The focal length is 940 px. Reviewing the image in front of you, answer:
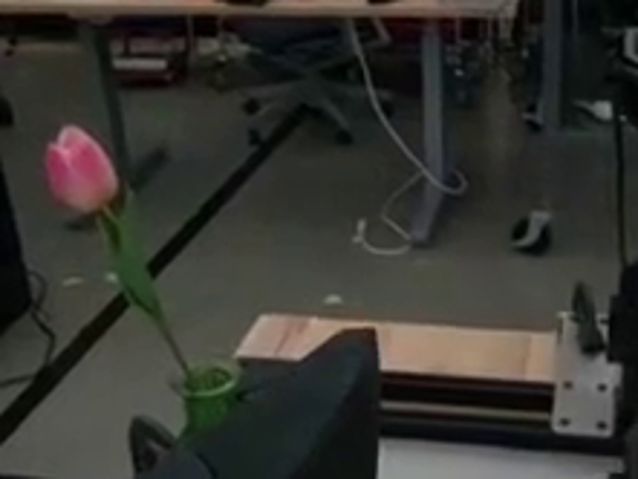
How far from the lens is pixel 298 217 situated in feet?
10.87

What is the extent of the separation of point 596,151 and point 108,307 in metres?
1.99

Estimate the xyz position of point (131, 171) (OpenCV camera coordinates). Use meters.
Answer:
(-0.721, -0.270, 3.831)

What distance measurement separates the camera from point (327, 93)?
402.6 cm

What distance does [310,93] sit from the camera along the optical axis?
4077 millimetres

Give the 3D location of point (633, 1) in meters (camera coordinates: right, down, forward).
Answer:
(1.095, -0.832, 3.120)

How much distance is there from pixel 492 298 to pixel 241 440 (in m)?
2.65

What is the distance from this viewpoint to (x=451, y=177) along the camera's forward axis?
10.996 feet

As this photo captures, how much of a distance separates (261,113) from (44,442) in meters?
2.27

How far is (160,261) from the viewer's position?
3.10 m

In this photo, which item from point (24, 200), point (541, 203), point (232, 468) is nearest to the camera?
point (232, 468)

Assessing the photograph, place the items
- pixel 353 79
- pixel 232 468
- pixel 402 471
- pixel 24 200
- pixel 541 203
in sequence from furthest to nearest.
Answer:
1. pixel 353 79
2. pixel 24 200
3. pixel 541 203
4. pixel 402 471
5. pixel 232 468

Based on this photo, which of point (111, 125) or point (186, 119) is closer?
point (111, 125)

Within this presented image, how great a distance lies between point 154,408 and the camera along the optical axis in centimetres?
236.8

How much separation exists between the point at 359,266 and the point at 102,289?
779 mm

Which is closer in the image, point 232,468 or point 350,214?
point 232,468

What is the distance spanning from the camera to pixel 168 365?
254.2 centimetres

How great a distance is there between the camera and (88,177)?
21.79 inches

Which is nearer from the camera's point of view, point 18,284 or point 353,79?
point 18,284

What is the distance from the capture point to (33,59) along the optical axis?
5332mm

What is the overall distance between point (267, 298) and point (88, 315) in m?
0.51

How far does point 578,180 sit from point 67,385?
6.311 ft

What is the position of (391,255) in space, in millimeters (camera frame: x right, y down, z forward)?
(238, 50, 2994)
